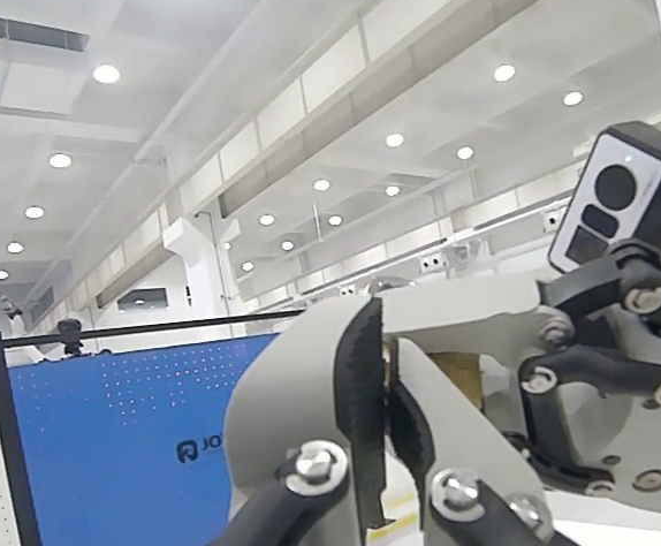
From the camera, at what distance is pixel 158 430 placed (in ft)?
7.253

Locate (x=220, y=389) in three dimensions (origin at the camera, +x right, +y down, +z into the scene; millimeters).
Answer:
(-471, 501, 2401)

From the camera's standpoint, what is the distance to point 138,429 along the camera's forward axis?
85.64 inches

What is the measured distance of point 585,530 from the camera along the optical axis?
62.1cm

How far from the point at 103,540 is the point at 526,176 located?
587.5 cm

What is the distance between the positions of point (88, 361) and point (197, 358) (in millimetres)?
417

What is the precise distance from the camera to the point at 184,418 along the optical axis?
2.282 m

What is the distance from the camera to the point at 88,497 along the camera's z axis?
2.015 m

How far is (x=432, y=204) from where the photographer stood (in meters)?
7.331

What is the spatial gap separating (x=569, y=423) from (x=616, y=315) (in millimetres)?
36

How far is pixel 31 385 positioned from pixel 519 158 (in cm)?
583.7

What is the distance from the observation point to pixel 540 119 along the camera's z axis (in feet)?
20.463

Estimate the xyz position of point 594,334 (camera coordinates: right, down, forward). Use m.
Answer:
(0.072, 0.016, 0.142)

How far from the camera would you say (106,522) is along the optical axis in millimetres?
2023

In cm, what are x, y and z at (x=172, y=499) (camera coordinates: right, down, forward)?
(-63.0, 89.1, 216.9)

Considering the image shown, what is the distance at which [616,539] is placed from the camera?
1.847 feet
